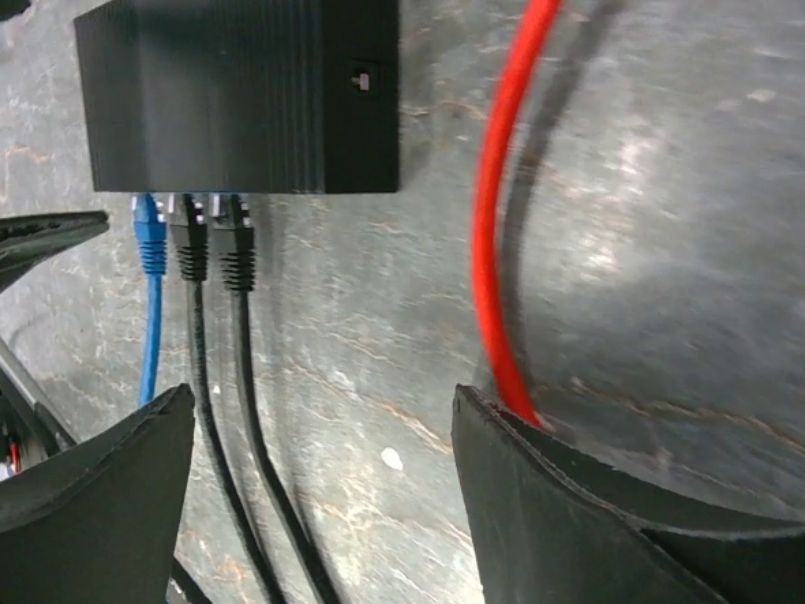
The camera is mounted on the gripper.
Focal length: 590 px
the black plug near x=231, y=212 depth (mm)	204
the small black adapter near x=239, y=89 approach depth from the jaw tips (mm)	70
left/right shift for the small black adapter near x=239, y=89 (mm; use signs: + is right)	-23
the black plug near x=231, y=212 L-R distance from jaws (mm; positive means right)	-32
